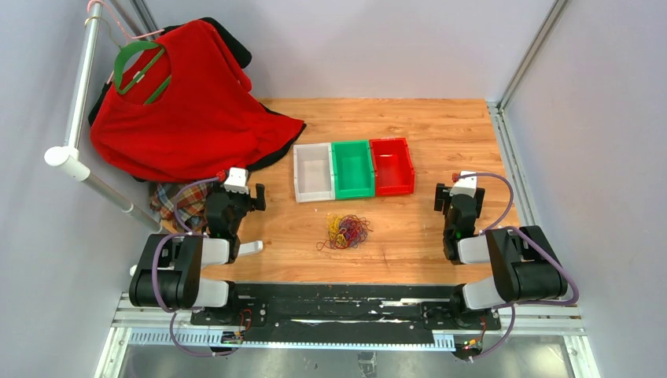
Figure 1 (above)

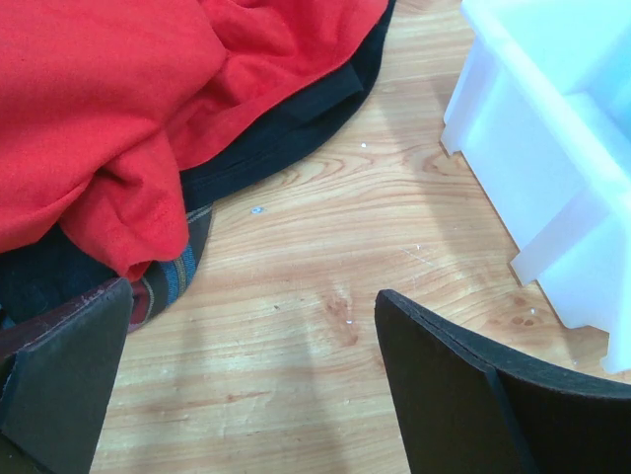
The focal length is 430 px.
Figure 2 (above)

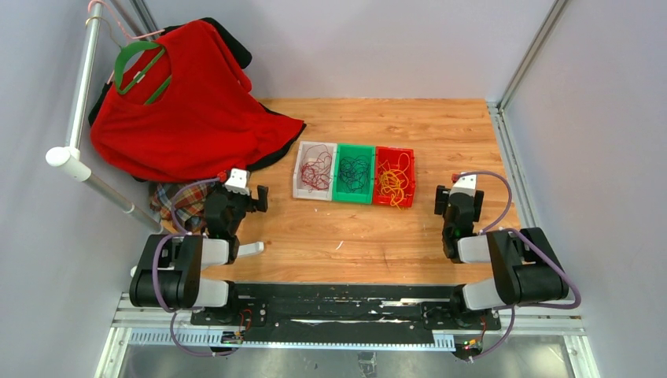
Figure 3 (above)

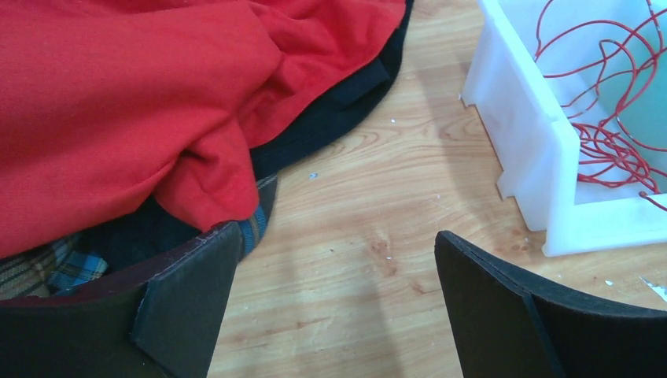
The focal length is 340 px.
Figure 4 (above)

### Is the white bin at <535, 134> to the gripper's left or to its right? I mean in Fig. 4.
right

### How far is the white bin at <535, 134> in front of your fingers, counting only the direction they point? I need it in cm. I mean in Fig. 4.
7.2

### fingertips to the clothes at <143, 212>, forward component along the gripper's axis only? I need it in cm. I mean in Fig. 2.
5.3

